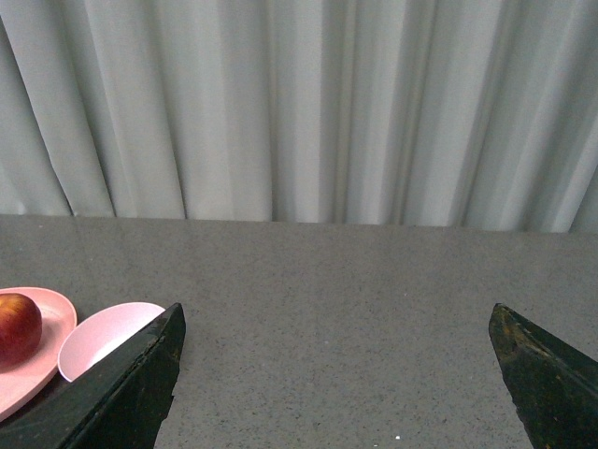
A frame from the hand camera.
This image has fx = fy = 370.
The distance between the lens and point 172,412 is 38.7 centimetres.
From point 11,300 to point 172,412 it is 22.5 centimetres.
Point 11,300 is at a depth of 41.8 centimetres.
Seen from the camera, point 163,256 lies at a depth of 62.9 centimetres.
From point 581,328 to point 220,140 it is 61.5 centimetres.
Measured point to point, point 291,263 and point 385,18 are 41.2 centimetres apart.
